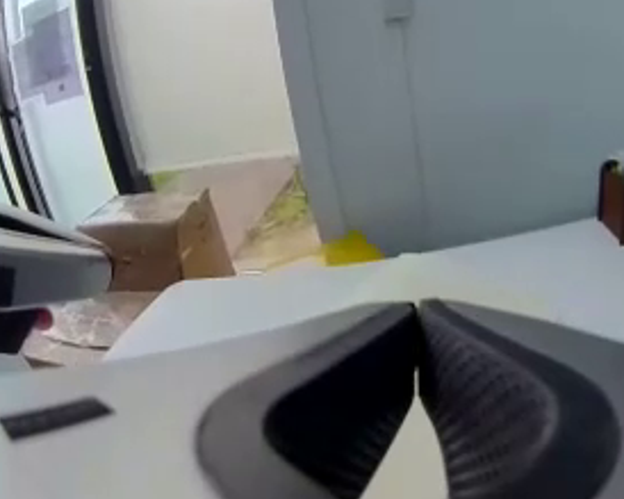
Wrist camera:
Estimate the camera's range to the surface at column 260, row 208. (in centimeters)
About 158.3 centimeters
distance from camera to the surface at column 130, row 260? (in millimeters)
About 1219 millimeters
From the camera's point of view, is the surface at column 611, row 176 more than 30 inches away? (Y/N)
N
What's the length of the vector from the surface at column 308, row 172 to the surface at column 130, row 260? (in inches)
About 27.0 inches
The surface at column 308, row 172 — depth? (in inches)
About 43.4 inches
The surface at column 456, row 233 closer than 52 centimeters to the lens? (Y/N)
N
